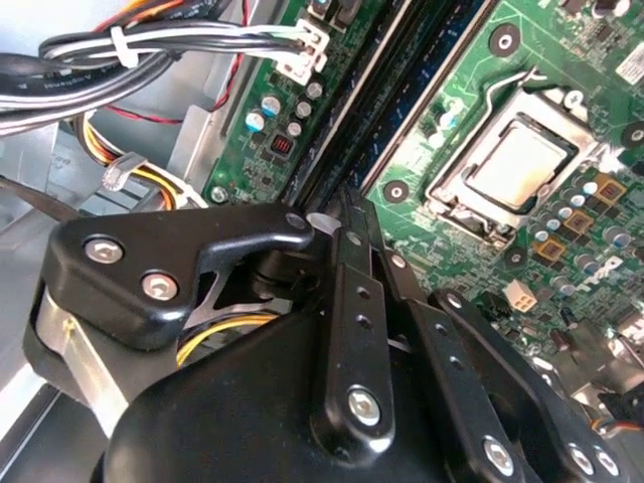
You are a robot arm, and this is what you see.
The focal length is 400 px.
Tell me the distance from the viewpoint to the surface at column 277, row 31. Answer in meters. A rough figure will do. 0.12m
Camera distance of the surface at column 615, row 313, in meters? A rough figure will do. 0.22m
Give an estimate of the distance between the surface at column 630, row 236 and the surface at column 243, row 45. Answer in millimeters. 203mm
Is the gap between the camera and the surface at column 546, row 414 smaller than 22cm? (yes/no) yes
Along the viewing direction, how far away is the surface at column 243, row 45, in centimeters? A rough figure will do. 12cm
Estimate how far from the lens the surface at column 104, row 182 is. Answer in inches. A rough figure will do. 6in
